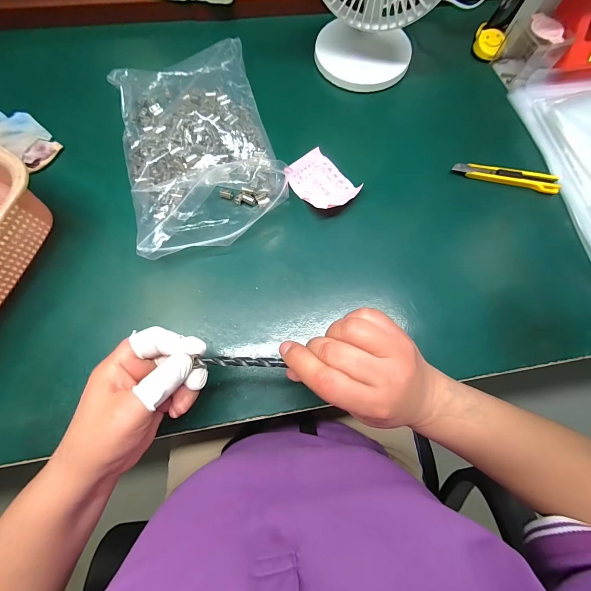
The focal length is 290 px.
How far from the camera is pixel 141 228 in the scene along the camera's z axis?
30.9cm

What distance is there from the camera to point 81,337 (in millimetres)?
297

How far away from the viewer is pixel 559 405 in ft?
3.747

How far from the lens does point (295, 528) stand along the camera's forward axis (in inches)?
7.86

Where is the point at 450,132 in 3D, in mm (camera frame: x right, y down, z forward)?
(211, -223, 389)

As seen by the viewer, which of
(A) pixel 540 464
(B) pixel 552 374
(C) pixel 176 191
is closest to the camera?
(A) pixel 540 464

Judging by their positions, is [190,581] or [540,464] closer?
[190,581]

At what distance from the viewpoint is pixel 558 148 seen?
0.358m

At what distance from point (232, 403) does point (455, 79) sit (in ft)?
1.725

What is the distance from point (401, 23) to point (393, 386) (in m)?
0.420

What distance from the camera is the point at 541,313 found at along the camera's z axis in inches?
12.46

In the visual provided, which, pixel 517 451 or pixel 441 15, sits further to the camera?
pixel 441 15

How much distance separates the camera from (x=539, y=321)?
31.4 centimetres

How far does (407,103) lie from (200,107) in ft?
0.948

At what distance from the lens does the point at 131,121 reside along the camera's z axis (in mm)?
372

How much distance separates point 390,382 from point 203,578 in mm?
166

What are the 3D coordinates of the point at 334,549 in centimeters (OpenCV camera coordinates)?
(2.6, 16.6, 18.7)

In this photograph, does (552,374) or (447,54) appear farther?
(552,374)

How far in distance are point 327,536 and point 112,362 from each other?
0.192 metres

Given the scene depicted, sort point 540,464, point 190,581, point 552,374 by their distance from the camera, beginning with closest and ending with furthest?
point 190,581, point 540,464, point 552,374

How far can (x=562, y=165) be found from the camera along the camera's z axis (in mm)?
357

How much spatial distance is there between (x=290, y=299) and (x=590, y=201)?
1.232ft

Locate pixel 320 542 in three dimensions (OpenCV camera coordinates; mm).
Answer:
(17, 165, 191)
